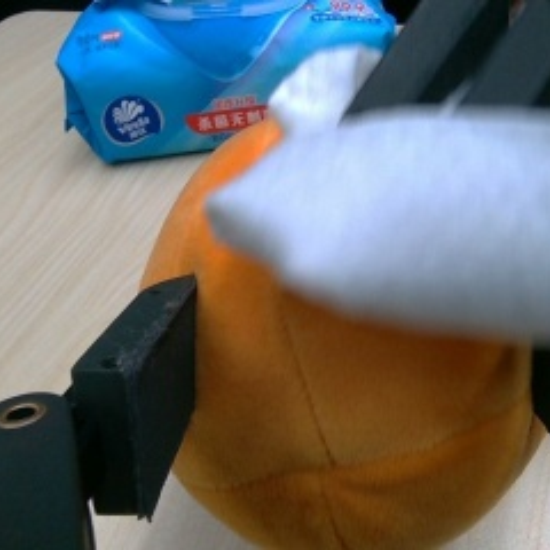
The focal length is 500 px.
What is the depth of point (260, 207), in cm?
6.0
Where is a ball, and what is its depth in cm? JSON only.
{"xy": [335, 436], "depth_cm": 7.8}
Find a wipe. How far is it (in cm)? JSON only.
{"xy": [470, 225], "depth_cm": 4.9}
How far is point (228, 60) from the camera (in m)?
0.274
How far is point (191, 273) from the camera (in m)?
0.087
